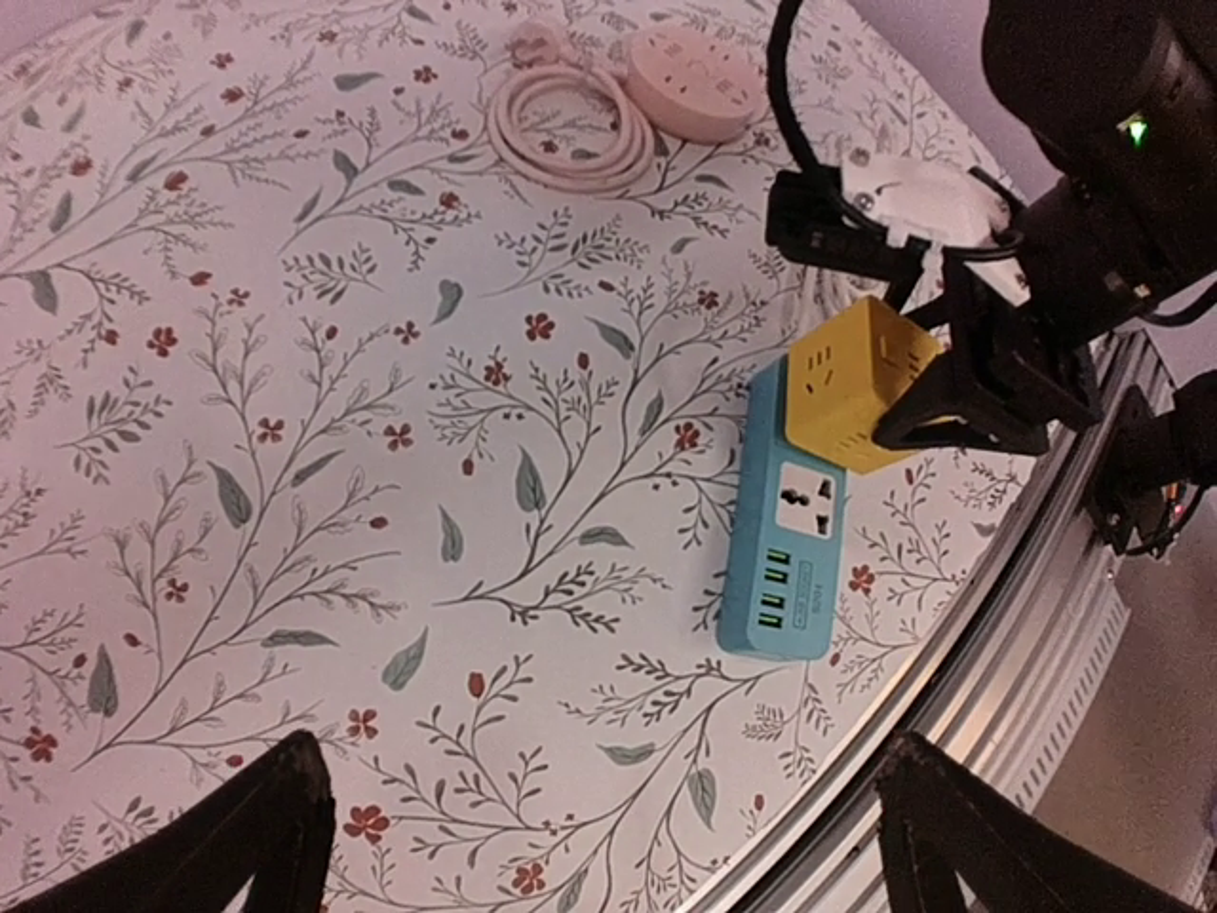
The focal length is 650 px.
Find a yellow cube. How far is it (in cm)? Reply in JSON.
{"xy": [856, 362], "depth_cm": 27.5}
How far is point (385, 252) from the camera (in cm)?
32.1
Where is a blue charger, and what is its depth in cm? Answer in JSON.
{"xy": [788, 533], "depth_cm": 30.5}
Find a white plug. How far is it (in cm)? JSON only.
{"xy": [695, 84], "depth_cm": 39.1}
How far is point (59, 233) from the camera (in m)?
0.267
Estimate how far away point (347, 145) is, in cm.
33.4
